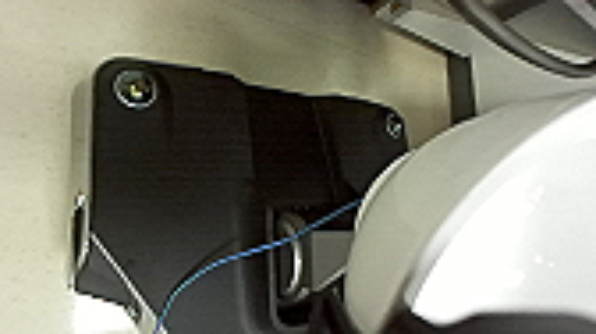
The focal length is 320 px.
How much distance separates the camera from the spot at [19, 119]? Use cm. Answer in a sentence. Seen from the camera, the spot at [19, 119] lies at a depth of 60.6 centimeters.
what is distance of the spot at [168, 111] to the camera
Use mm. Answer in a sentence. The distance between the lens and the spot at [168, 111] is 473 millimeters.
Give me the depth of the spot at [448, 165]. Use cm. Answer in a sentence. The estimated depth of the spot at [448, 165] from the camera is 14.9 centimeters.
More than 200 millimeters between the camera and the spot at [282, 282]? Yes.
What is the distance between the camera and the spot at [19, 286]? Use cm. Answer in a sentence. From the viewpoint of this photo, the spot at [19, 286] is 57.6 centimeters away.
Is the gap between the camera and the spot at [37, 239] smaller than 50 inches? Yes.
